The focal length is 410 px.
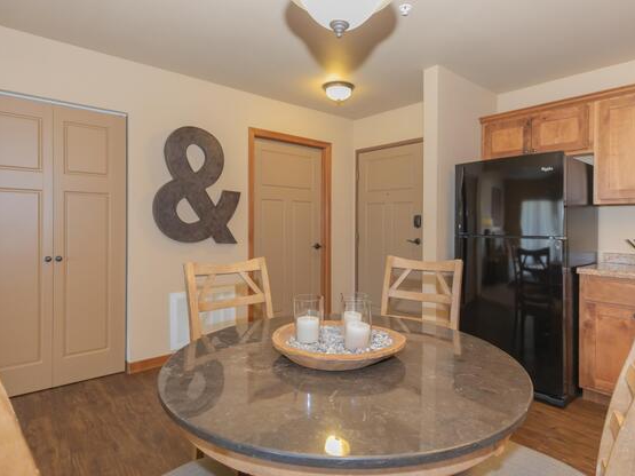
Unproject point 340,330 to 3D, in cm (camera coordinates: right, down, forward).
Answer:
(8, 32, 145)

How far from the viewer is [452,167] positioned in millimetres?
3179

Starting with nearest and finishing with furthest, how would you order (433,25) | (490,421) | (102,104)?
(490,421), (433,25), (102,104)

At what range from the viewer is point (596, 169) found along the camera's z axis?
9.02 feet

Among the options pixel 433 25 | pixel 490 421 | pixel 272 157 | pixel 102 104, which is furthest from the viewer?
pixel 272 157

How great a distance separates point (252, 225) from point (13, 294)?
1.79m

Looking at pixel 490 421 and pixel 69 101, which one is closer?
pixel 490 421

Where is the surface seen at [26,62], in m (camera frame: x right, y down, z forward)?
(-1.87, -1.13, 2.73)

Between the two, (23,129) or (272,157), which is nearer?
(23,129)

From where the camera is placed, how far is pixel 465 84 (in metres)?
3.30

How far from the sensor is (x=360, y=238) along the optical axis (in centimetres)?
460

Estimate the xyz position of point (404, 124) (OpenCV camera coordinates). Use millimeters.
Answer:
(882, -1152, 4141)

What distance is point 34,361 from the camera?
2822mm

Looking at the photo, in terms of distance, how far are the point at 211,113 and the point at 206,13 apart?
46.6 inches

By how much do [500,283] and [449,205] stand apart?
2.42 feet

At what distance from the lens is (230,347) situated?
135cm

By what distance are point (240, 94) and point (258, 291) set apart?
7.85ft

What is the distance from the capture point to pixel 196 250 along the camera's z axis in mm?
3439

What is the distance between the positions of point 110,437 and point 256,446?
191cm

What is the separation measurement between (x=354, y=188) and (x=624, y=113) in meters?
2.58

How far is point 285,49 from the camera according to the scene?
2.86 meters

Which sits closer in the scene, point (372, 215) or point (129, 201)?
point (129, 201)

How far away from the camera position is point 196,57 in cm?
303
